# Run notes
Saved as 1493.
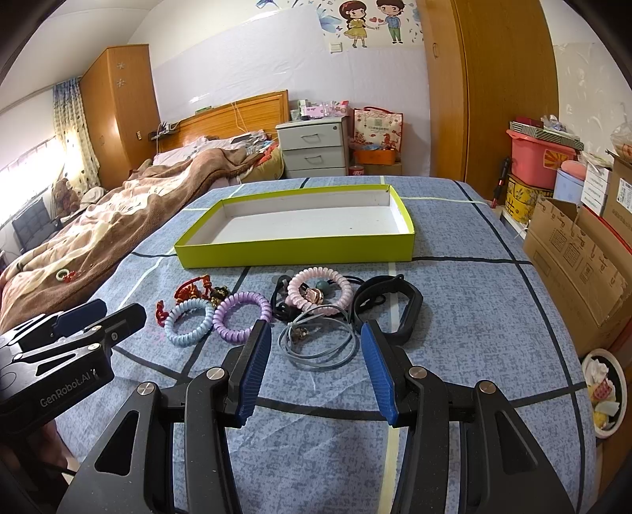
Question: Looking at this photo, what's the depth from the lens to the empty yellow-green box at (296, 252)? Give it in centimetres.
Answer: approx. 24.5 centimeters

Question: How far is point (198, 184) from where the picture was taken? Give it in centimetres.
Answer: approx. 80.1 centimeters

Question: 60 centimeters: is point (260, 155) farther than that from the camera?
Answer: yes

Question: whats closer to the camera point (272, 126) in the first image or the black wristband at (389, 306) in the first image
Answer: the black wristband at (389, 306) in the first image

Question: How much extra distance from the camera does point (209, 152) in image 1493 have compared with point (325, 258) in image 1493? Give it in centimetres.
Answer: approx. 77.3 centimeters

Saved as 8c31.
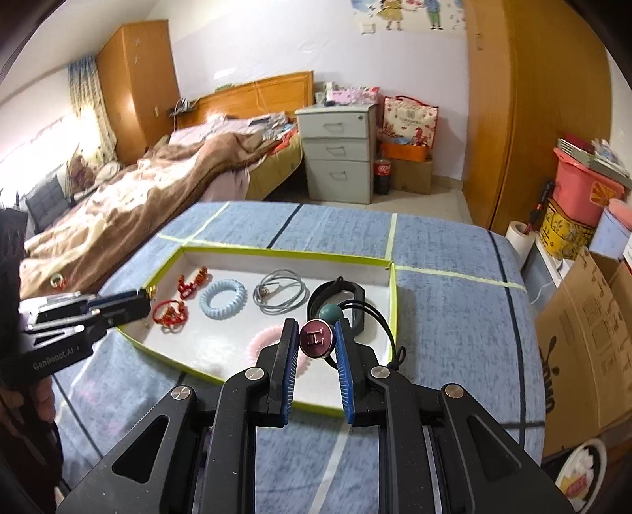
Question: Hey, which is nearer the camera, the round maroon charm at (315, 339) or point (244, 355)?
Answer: the round maroon charm at (315, 339)

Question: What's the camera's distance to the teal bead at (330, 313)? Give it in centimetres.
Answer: approx. 12.7 centimeters

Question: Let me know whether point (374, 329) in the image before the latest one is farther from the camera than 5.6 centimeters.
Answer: yes

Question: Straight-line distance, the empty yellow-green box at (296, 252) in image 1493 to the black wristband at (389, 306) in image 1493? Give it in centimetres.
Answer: approx. 10.6 centimeters

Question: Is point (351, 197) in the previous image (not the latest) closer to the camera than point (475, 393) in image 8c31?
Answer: no

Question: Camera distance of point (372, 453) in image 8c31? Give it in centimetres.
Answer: approx. 13.3 centimeters

